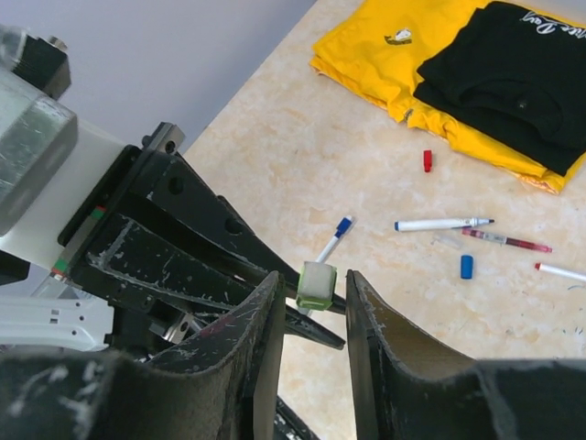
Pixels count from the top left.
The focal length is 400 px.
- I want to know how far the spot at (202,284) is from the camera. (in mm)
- 177 mm
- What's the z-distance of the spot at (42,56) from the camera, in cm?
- 12.8 cm
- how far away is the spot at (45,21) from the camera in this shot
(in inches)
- 23.4 in
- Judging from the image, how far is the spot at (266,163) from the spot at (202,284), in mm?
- 565 mm
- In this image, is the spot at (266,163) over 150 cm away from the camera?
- nope
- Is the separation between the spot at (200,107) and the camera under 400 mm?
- nope
